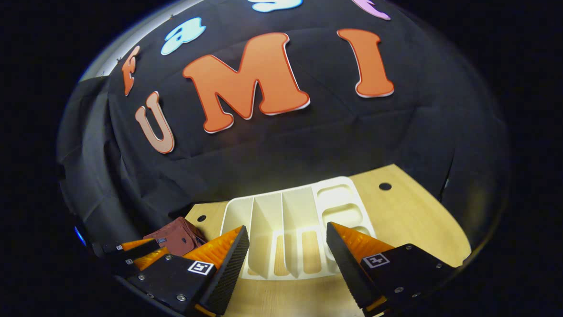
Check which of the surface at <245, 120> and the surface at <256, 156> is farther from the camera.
surface at <256, 156>

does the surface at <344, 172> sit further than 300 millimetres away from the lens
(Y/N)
Y

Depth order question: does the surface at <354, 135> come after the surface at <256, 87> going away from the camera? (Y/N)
Y

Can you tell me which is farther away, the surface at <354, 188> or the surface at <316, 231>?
surface at <316, 231>

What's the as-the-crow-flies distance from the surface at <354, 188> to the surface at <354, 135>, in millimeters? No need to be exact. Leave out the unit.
244

